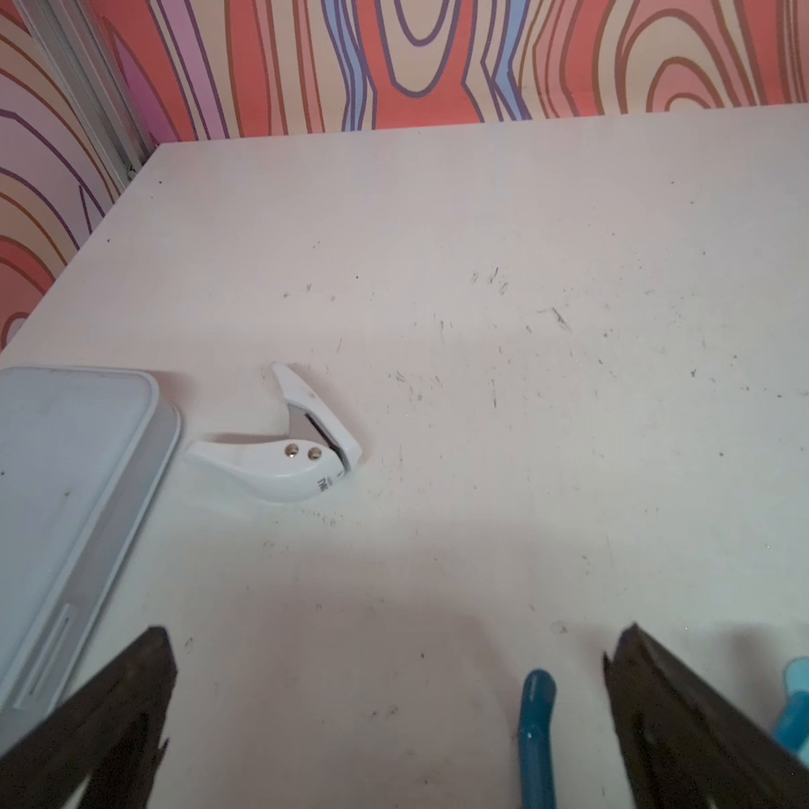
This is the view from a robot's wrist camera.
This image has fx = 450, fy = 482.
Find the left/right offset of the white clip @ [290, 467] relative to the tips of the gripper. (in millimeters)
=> 36 mm left
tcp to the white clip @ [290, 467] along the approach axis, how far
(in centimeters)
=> 7.6 cm
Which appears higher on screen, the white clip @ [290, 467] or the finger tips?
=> the white clip @ [290, 467]
